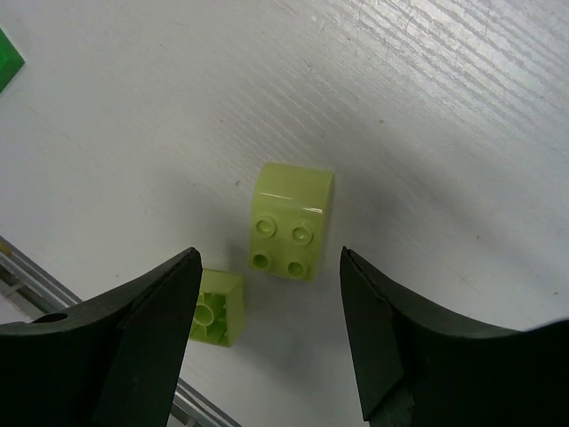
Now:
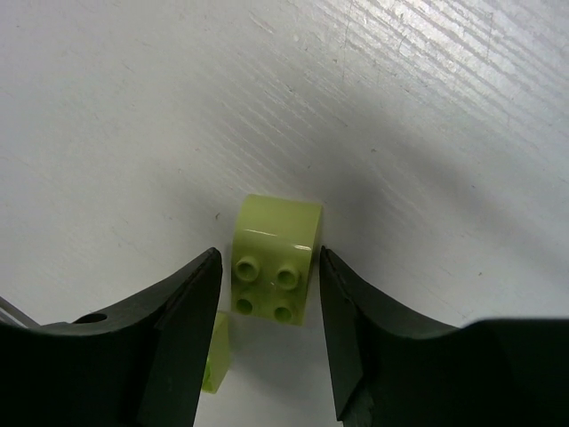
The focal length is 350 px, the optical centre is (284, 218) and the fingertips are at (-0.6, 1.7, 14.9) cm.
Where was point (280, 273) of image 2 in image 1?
[295, 230]
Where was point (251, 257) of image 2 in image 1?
[268, 216]
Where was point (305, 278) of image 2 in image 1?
[318, 237]
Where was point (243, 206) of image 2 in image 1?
[261, 173]
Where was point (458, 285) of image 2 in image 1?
[458, 248]
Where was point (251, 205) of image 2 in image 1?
[268, 172]
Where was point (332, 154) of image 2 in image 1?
[344, 125]
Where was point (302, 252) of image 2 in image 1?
[315, 213]
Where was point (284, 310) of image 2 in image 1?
[297, 265]
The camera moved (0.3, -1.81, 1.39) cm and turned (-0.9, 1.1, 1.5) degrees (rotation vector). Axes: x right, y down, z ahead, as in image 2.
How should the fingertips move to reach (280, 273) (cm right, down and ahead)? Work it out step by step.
Same point in image 1: (295, 230)
Lens distortion: small
Without the rotation = (295, 230) rotated by (0.9, -1.1, -1.5) degrees = (289, 224)
Shift in y = 224 - 273 = -49 px
Pixels from centre = 224 - 218 = 6 px
Depth = (focal length · move down - pixels from centre · move ahead) / shift = (350 · (-1.81) - 6 · 1.39) / (-49) = (-633.5 - 8.34) / (-49) = -641.84 / (-49) = 13.1 cm
Right of the camera = (x - centre x) · depth / focal length = (280 - 284) · 13.1 / 350 = -0.1 cm
Down from the camera = (y - centre y) · depth / focal length = (273 - 218) · 13.1 / 350 = 2.1 cm
Offset = (right, down, depth) - fingertips = (-0.1, 2.1, 13.1) - (-0.6, 1.7, 14.9) = (0.5, 0.4, -1.8) cm
Would closing now pinch that exact spot? maybe
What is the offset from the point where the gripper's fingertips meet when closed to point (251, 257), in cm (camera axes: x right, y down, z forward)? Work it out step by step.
Same point in image 1: (268, 216)
Lens distortion: small
Without the rotation = (268, 216) rotated by (0.9, -1.1, -1.5) degrees = (261, 211)
Shift in y = 211 - 257 = -46 px
Pixels from centre = 211 - 218 = -7 px
Depth = (focal length · move down - pixels from centre · move ahead) / shift = (350 · (-1.81) - (-7) · 1.39) / (-46) = (-633.5 - (-9.73)) / (-46) = -623.77 / (-46) = 13.6 cm
Right of the camera = (x - centre x) · depth / focal length = (251 - 284) · 13.6 / 350 = -1.3 cm
Down from the camera = (y - centre y) · depth / focal length = (257 - 218) · 13.6 / 350 = 1.5 cm
Offset = (right, down, depth) - fingertips = (-1.3, 1.5, 13.6) - (-0.6, 1.7, 14.9) = (-0.7, -0.2, -1.3) cm
Would closing now pinch that exact spot? maybe
